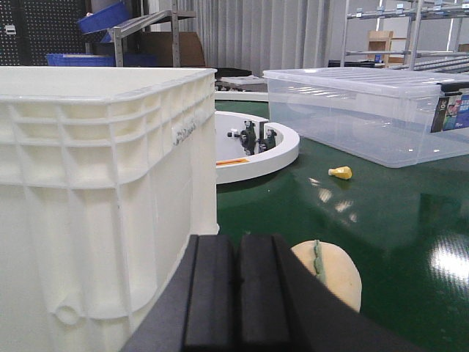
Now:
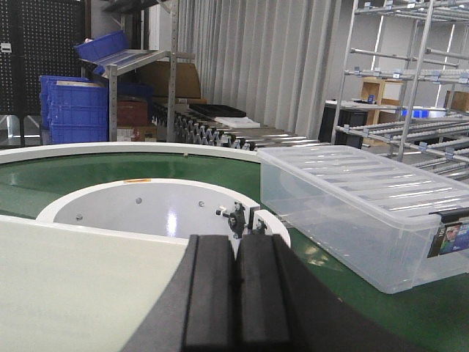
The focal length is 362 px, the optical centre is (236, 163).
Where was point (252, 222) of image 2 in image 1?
[262, 134]
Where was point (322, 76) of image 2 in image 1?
[325, 24]
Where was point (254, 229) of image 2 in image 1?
[265, 138]
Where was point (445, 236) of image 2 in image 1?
[447, 110]
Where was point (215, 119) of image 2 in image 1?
[220, 79]
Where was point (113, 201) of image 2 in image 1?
hidden
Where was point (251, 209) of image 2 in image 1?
[261, 123]
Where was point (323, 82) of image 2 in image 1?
[326, 30]
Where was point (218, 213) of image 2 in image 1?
[229, 135]
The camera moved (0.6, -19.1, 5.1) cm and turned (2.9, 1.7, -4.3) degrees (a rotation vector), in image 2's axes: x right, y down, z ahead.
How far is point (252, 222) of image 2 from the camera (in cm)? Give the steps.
Match in image 1: (262, 134)
Lens distortion: small
With the camera's turn undone = (262, 134) rotated by (-2.9, -1.7, 4.3) degrees = (253, 154)
Shift in y = 154 - 222 = -68 px
Pixels from centre = 154 - 163 = -9 px
Depth = (focal length * move down - pixels from centre * move ahead) / shift = (362 * (-19.1) - (-9) * 5.1) / (-68) = (-6914.2 - (-45.9)) / (-68) = -6868.3 / (-68) = 101.0 cm
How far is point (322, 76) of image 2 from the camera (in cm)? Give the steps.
Match in image 1: (325, 24)
Lens distortion: small
With the camera's turn undone = (325, 24) rotated by (-2.9, -1.7, 4.3) degrees = (321, 52)
Shift in y = 52 - 76 = -24 px
Pixels from centre = 52 - 163 = -111 px
Depth = (focal length * move down - pixels from centre * move ahead) / shift = (362 * (-19.1) - (-111) * 5.1) / (-24) = (-6914.2 - (-566.1)) / (-24) = -6348.1 / (-24) = 264.5 cm
